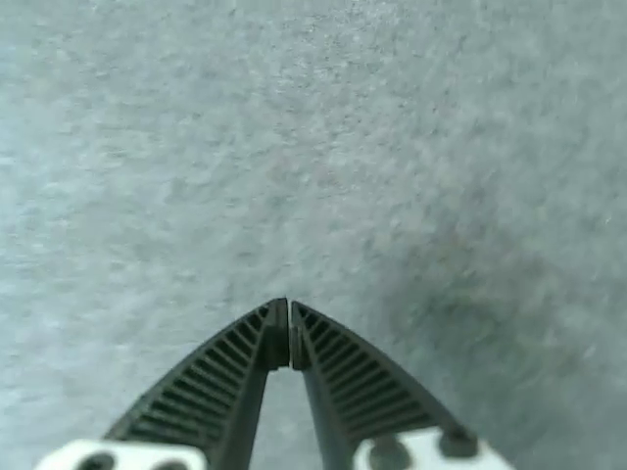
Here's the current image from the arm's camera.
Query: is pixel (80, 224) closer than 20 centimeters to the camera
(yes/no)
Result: no
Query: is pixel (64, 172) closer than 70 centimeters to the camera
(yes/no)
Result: yes
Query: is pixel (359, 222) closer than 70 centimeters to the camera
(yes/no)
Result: yes
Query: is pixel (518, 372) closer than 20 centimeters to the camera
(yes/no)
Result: no
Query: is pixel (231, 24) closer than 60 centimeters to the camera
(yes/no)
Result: yes
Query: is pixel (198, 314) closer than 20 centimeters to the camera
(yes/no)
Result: no
